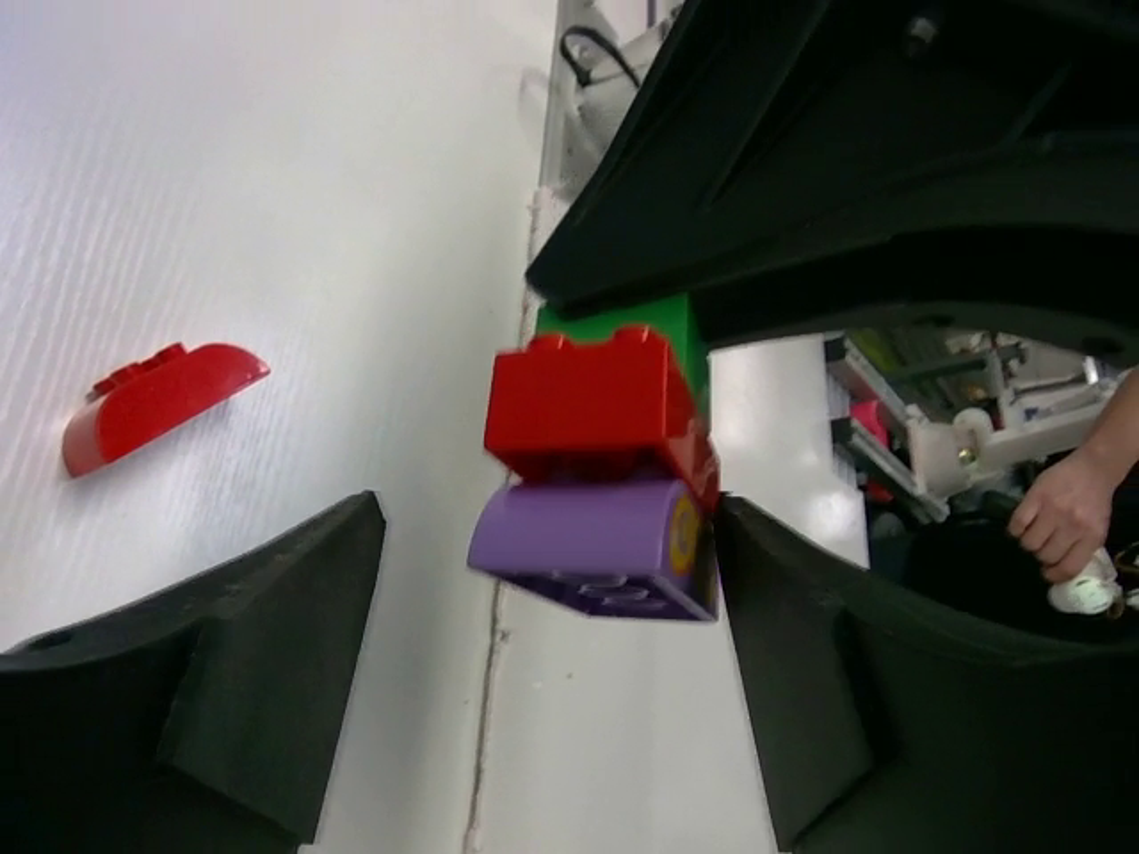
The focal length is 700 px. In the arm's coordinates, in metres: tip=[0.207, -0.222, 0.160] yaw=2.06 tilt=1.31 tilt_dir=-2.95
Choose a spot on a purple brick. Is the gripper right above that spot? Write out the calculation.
Purple brick: at (588, 543)
Where the gripper would land: (544, 514)
Offset right in the picture ≈ -0.025 m, ignoring height (the point only appears right of the landing spot because of the viewpoint)
Offset up in the picture ≈ -0.013 m
Picture right, in the arm's axes = (cos(yaw), sin(yaw)) = (cos(2.06), sin(2.06)) = (-0.470, 0.883)
Picture up, in the arm's axes = (-sin(yaw), cos(yaw)) = (-0.883, -0.470)
Move = offset right * picture right + offset up * picture up = -0.025 * (-0.470, 0.883) + (-0.013) * (-0.883, -0.470) = (0.023, -0.016) m
Target = tip + move = (0.207, -0.222) + (0.023, -0.016) = (0.230, -0.238) m
Length of the move = sqrt(0.023^2 + (-0.016)^2) = 0.028 m
Lined up (within 0.02 m)? 0.028 >= 0.02, so no
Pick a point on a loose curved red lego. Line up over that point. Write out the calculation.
Loose curved red lego: at (161, 401)
Where the gripper would land: (544, 514)
Offset right in the picture ≈ -0.040 m
Offset up in the picture ≈ 0.048 m
Picture right, in the arm's axes = (cos(yaw), sin(yaw)) = (cos(2.06), sin(2.06)) = (-0.470, 0.883)
Picture up, in the arm's axes = (-sin(yaw), cos(yaw)) = (-0.883, -0.470)
Move = offset right * picture right + offset up * picture up = -0.040 * (-0.470, 0.883) + 0.048 * (-0.883, -0.470) = (-0.024, -0.058) m
Target = tip + move = (0.207, -0.222) + (-0.024, -0.058) = (0.183, -0.280) m
Length of the move = sqrt((-0.024)^2 + (-0.058)^2) = 0.063 m
Lined up to begin with (within 0.02 m)? 0.063 >= 0.02, so no
